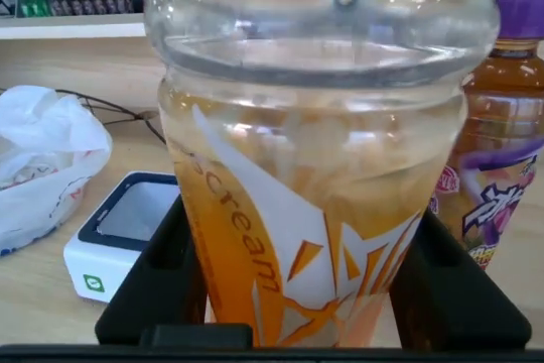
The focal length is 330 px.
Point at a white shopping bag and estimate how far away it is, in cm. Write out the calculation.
Position in the image: (30, 142)
Opposite edges: (30, 86), (30, 242)
Apparent span = 242 − 86 = 156 px
Real span ≈ 18.1 cm
Distance from the camera = focal length × real span / apparent span = 330 × 18.1 / 156 = 38.3 cm
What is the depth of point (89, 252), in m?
0.253
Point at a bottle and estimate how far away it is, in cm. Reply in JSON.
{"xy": [514, 87], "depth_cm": 15.8}
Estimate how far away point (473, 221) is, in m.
0.193
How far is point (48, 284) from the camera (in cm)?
30.2
